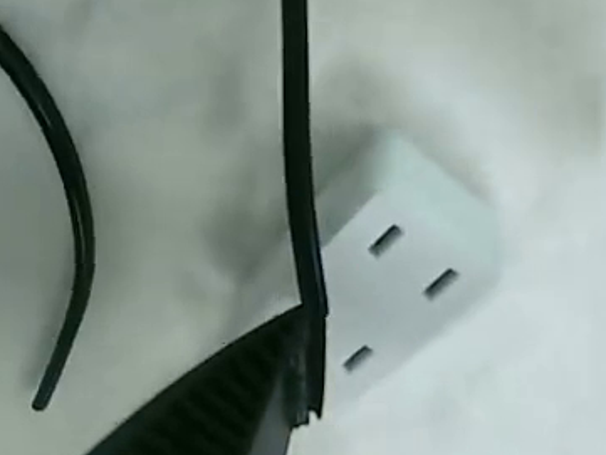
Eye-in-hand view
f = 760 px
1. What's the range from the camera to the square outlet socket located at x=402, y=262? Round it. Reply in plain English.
It's 15 cm away.
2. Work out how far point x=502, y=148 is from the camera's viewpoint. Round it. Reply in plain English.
It's 14 cm away.
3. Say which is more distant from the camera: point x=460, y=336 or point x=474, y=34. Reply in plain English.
Point x=460, y=336 sits farther back.
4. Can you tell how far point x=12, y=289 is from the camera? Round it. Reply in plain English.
Close to 17 cm.
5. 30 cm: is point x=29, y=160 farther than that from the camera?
Nope
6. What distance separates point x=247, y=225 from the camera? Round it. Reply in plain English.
I'd say 16 cm.
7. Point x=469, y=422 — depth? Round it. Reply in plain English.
Roughly 18 cm from the viewpoint.
